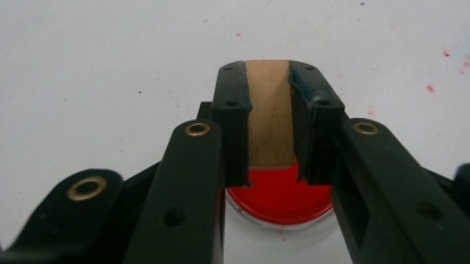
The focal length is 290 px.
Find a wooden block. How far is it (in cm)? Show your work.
Pixel: (269, 124)
Edges: (269, 61), (272, 168)
Apparent size = √((272 - 269)² + (168 - 61)²) = 107 px
True size ≈ 3.9 cm
Depth = focal length · true size / apparent size = 290 · 3.9 / 107 = 10.6 cm
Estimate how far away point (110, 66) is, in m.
0.224
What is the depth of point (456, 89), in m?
0.177
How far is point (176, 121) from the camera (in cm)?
19.5
